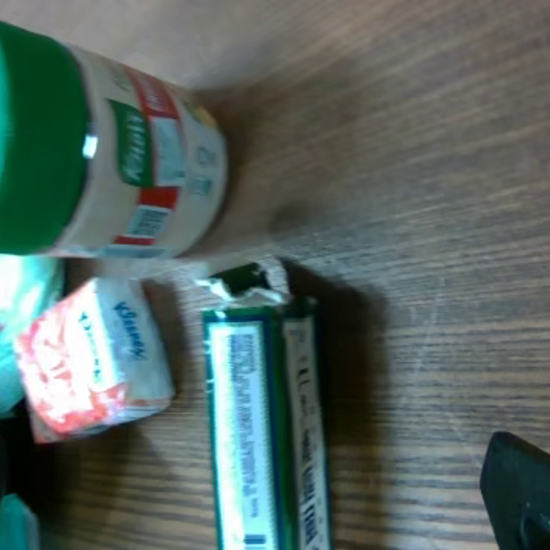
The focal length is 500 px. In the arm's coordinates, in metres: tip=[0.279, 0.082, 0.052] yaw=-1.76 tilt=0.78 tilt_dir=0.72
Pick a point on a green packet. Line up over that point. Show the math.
Green packet: pixel (260, 333)
Where the gripper would land: (382, 395)
Gap right in the picture: about -0.020 m
Gap up in the picture: about 0.020 m
Picture right, in the arm's axes = (cos(yaw), sin(yaw)) = (cos(-1.76), sin(-1.76)) = (-0.188, -0.982)
Picture up, in the arm's axes = (-sin(yaw), cos(yaw)) = (0.982, -0.188)
Move = gap right * picture right + gap up * picture up = -0.020 * (-0.188, -0.982) + 0.020 * (0.982, -0.188) = (0.023, 0.016) m
New position = tip + move = (0.279, 0.082) + (0.023, 0.016) = (0.302, 0.098) m
Length of the move = sqrt(0.023^2 + 0.016^2) = 0.028 m
Already lined up (within 0.02 m)? 0.028 >= 0.02, so no
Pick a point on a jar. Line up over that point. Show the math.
Jar: pixel (71, 161)
Where the gripper would land: (382, 395)
Gap right in the picture: about -0.058 m
Gap up in the picture: about 0.065 m
Picture right, in the arm's axes = (cos(yaw), sin(yaw)) = (cos(-1.76), sin(-1.76)) = (-0.188, -0.982)
Picture up, in the arm's axes = (-sin(yaw), cos(yaw)) = (0.982, -0.188)
Move = gap right * picture right + gap up * picture up = -0.058 * (-0.188, -0.982) + 0.065 * (0.982, -0.188) = (0.075, 0.045) m
New position = tip + move = (0.279, 0.082) + (0.075, 0.045) = (0.354, 0.127) m
Length of the move = sqrt(0.075^2 + 0.045^2) = 0.087 m
Already lined up (within 0.02 m)? 0.087 >= 0.02, so no
